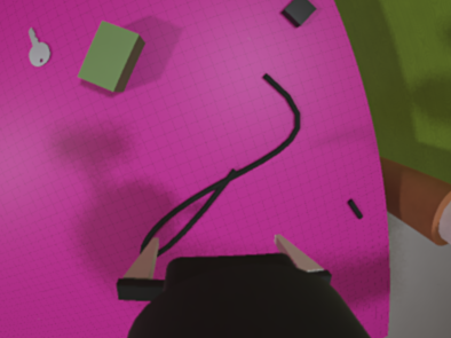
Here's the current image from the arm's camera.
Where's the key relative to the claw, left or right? Left
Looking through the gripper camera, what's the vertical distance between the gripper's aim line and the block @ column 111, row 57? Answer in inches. Up 4.5 in
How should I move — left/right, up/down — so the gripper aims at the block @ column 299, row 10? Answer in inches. Right 3.6 in, then up 6.8 in
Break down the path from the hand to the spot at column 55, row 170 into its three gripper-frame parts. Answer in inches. Left 6.3 in, then up 0.4 in, then forward 5.5 in
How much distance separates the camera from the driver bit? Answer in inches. 11.9 in
